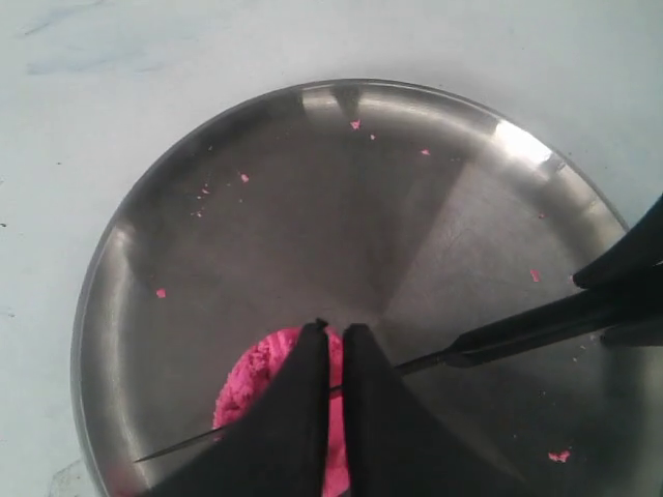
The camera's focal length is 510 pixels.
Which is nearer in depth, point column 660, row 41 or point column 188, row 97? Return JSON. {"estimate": "point column 188, row 97"}
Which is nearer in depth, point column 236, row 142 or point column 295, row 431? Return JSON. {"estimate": "point column 295, row 431"}
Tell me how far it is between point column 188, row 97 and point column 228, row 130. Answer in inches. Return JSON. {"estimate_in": 1.7}
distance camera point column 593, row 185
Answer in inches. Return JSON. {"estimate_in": 10.6}
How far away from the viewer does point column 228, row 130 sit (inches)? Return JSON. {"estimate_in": 10.5}
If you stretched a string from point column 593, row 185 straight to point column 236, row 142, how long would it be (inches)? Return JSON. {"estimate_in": 7.4}
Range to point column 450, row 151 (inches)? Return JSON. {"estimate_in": 11.2}
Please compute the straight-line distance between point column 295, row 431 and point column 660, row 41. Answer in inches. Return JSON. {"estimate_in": 15.1}
